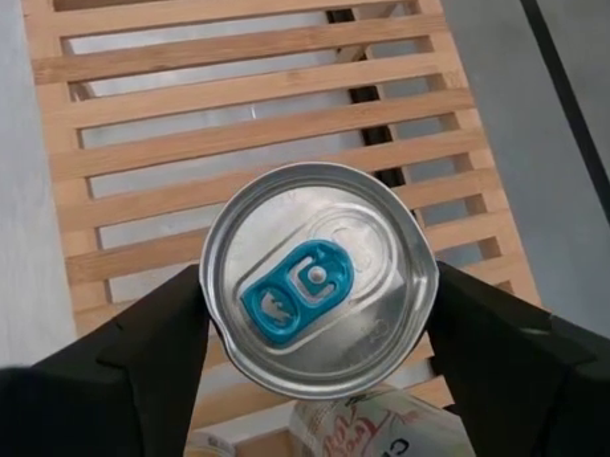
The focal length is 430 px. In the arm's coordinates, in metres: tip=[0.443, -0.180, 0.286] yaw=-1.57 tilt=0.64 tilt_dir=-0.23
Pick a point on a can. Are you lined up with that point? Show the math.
Can: at (318, 269)
Spot straight below the gripper: (316, 292)
Error right in the image: about -0.003 m
Error up in the image: about 0.003 m
Image right, in the arm's axes = (cos(yaw), sin(yaw)) = (cos(-1.57), sin(-1.57)) = (0.001, -1.000)
Image up, in the arm's axes = (-sin(yaw), cos(yaw)) = (1.000, 0.001)
Move = error right * image right + error up * image up = -0.003 * (0.001, -1.000) + 0.003 * (1.000, 0.001) = (0.003, 0.003) m
Goal = tip + move = (0.443, -0.180) + (0.003, 0.003) = (0.446, -0.177) m
Length of the move = sqrt(0.003^2 + 0.003^2) = 0.004 m
Lined up (within 0.02 m)? 0.004 < 0.02, so yes
